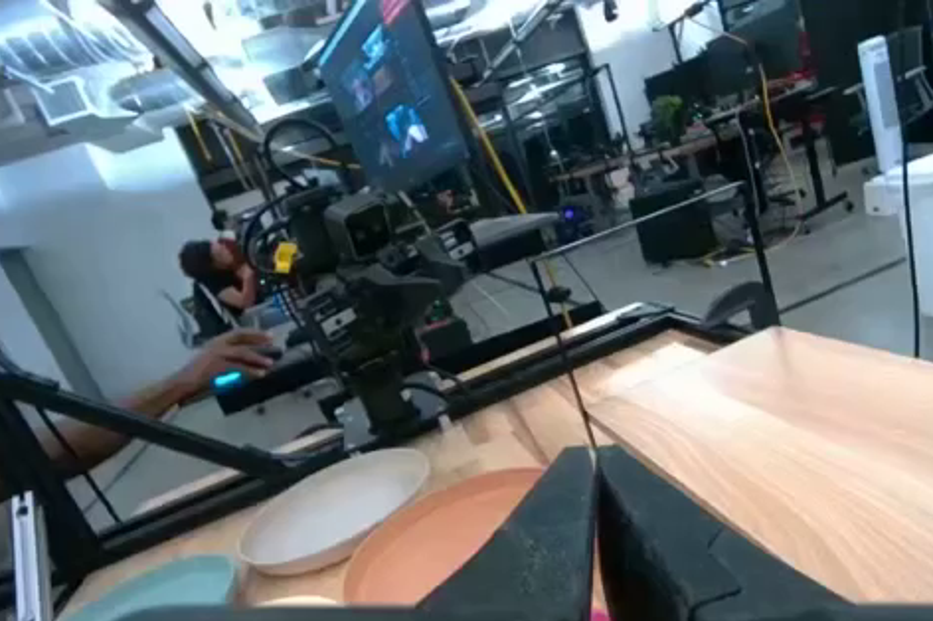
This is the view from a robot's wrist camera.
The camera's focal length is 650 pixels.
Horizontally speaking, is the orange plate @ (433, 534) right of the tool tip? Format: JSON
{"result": false}
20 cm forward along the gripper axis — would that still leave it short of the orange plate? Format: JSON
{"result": true}
